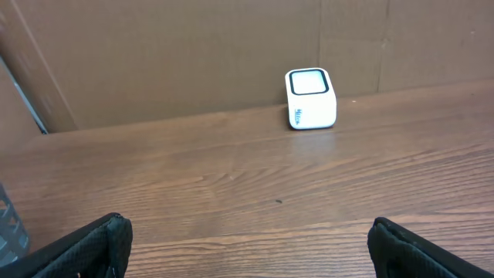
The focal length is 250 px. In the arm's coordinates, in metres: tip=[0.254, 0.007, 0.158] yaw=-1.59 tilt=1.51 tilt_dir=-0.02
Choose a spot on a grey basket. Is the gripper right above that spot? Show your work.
Grey basket: at (14, 239)
Spot straight below the gripper: below the image
Error right in the image: about -0.235 m
Error up in the image: about 0.094 m
Image right, in the arm's axes = (cos(yaw), sin(yaw)) = (cos(-1.59), sin(-1.59)) = (-0.019, -1.000)
Image up, in the arm's axes = (-sin(yaw), cos(yaw)) = (1.000, -0.019)
Move = error right * image right + error up * image up = -0.235 * (-0.019, -1.000) + 0.094 * (1.000, -0.019) = (0.098, 0.233) m
Target = tip + move = (0.254, 0.007) + (0.098, 0.233) = (0.352, 0.240) m
Length of the move = sqrt(0.098^2 + 0.233^2) = 0.253 m
Lined up (within 0.02 m)? 0.253 >= 0.02, so no
